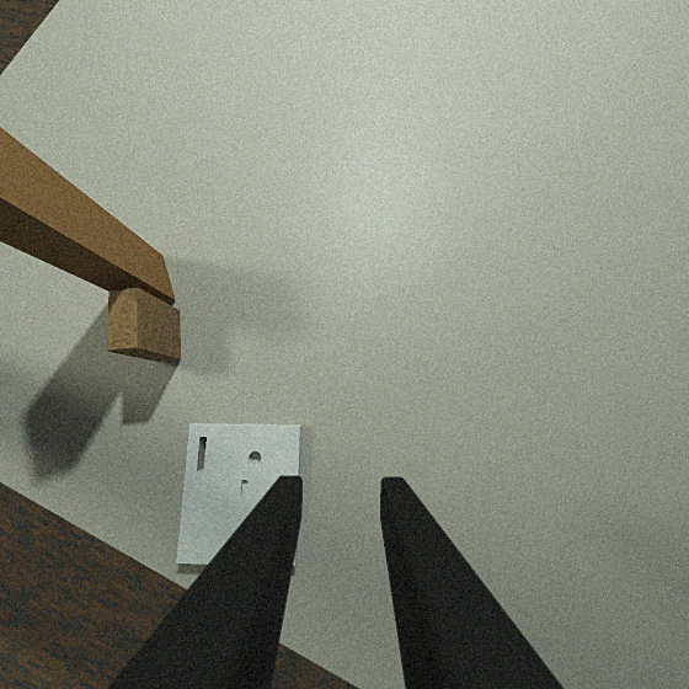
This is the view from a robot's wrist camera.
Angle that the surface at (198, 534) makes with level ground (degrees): 0
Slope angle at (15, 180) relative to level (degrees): 90
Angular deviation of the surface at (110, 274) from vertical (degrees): 0
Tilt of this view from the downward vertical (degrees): 10
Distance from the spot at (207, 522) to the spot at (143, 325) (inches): 7
